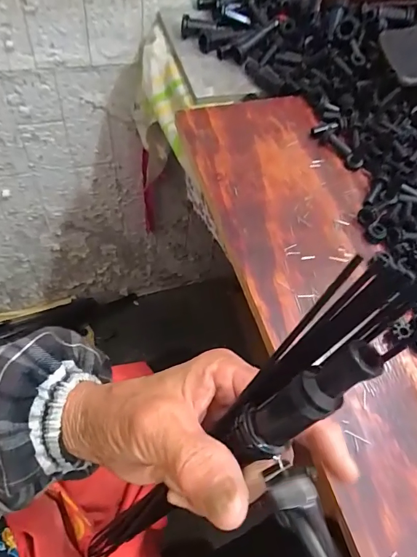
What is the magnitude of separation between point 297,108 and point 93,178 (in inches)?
18.47

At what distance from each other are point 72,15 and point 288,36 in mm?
298

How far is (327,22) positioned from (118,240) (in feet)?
2.121

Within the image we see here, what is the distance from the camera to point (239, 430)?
0.160m

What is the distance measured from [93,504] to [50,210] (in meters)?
0.636

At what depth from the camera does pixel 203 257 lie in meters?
1.281

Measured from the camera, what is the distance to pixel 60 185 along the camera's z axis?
839 millimetres

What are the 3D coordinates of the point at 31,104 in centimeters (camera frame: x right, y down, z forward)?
(-28.4, -27.2, 68.9)

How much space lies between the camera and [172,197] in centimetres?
95.3

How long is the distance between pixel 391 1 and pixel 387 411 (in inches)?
19.95

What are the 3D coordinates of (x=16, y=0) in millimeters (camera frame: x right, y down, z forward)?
(-251, -354, 579)

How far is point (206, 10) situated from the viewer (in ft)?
2.152

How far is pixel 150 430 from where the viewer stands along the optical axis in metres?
0.166

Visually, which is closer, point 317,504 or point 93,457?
point 317,504

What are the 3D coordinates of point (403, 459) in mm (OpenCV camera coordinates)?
(148, 137, 294)

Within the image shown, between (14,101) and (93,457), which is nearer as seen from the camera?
(93,457)

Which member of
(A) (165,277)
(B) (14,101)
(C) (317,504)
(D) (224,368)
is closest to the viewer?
(C) (317,504)

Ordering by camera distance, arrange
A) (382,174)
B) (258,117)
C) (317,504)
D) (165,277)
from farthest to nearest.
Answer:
1. (165,277)
2. (258,117)
3. (382,174)
4. (317,504)

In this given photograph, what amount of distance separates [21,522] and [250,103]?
1.618 feet

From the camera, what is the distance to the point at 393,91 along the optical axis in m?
0.503

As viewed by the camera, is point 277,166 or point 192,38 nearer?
point 277,166

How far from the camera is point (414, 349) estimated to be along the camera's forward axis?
34.5 cm

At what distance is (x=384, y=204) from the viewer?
1.423 ft
